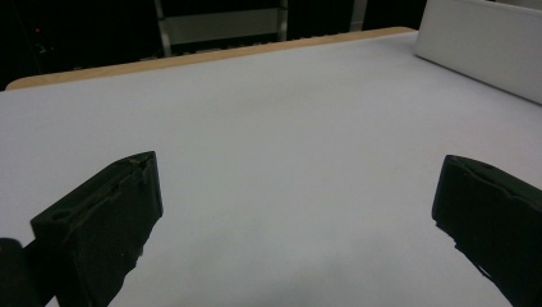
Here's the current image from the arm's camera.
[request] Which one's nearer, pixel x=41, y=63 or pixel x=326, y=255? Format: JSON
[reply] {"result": "pixel x=326, y=255"}
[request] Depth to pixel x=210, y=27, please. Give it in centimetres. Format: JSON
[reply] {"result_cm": 166.1}
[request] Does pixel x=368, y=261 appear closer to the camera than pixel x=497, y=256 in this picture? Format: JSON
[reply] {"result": false}
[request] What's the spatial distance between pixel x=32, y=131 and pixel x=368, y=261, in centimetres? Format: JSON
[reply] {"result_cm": 31.6}
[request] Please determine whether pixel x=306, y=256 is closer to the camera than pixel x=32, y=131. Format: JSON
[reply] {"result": true}
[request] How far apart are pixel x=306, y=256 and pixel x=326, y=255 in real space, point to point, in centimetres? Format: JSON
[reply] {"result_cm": 1.3}
